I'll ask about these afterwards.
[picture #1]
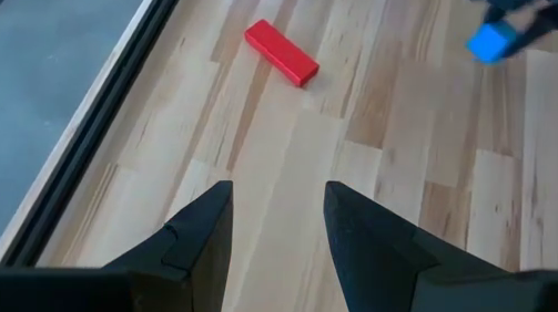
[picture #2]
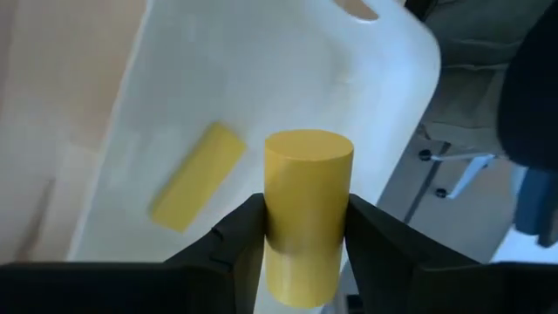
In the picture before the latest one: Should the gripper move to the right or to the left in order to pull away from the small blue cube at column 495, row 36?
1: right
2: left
2
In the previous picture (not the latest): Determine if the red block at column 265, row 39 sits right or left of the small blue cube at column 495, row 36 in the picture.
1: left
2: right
1
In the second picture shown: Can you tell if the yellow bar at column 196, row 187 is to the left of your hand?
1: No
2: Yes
2
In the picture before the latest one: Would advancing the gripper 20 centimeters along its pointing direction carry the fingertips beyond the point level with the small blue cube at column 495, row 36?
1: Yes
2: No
2
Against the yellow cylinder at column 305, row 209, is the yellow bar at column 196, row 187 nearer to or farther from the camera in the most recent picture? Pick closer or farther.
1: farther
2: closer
1
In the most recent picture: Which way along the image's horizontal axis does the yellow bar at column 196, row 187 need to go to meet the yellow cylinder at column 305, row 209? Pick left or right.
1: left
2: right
2
